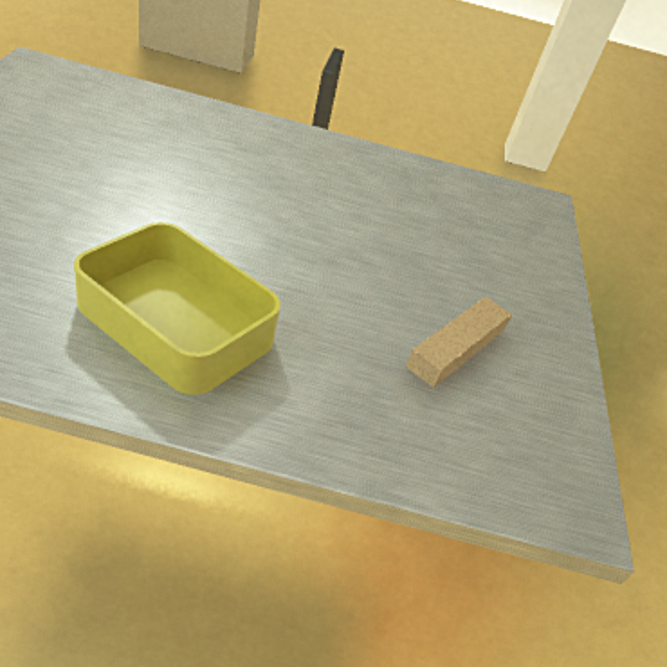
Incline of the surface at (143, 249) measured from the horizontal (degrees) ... 90 degrees
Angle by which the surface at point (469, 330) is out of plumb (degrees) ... 89 degrees
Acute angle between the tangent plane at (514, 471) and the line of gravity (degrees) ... 90 degrees
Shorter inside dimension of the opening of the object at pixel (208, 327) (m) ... 0.14m
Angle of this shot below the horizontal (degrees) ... 41 degrees
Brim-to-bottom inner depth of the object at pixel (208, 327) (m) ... 0.05m
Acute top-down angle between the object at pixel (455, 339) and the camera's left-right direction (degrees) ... 48 degrees
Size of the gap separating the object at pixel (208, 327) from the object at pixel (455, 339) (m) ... 0.16m
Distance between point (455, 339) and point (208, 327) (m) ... 0.30m
